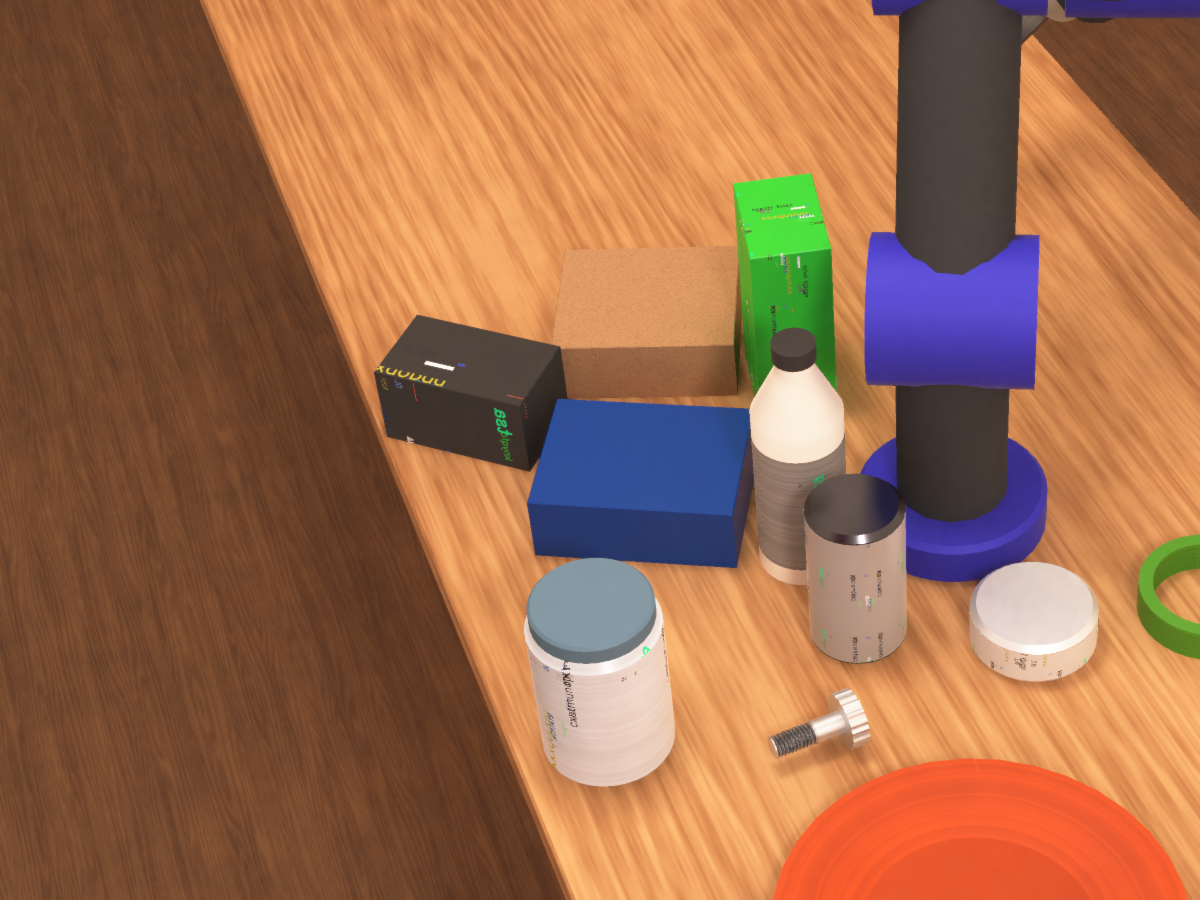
Kindly provide the distance between the jar at (600, 671) and pixel (894, 752). (Unit: feet) Return JSON. Answer: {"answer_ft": 0.7}
Say which is nearer to the lens: pixel (838, 210) or the bolt at (826, 727). Return JSON. Answer: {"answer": "bolt at (826, 727)"}
what depth is the can at (1033, 621) at
(Unit: feet) Return JSON. Answer: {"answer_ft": 5.3}
So how far away from us is pixel (579, 780) in this picture? (Unit: feet) Return JSON. Answer: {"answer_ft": 5.2}
need distance the bolt at (826, 727) to the box at (470, 391)
(Unit: feet) Return JSON. Answer: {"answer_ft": 1.3}
